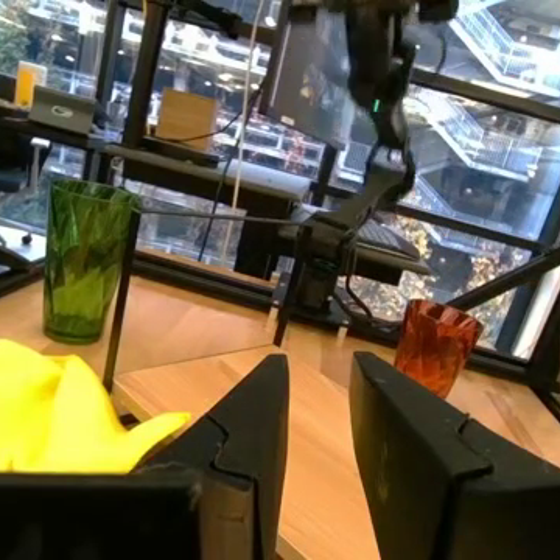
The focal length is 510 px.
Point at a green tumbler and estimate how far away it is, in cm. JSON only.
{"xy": [91, 209], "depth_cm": 46.1}
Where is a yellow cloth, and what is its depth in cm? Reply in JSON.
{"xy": [11, 413], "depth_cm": 32.8}
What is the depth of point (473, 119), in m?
2.647
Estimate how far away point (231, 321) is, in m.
0.668
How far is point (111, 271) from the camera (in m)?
0.494
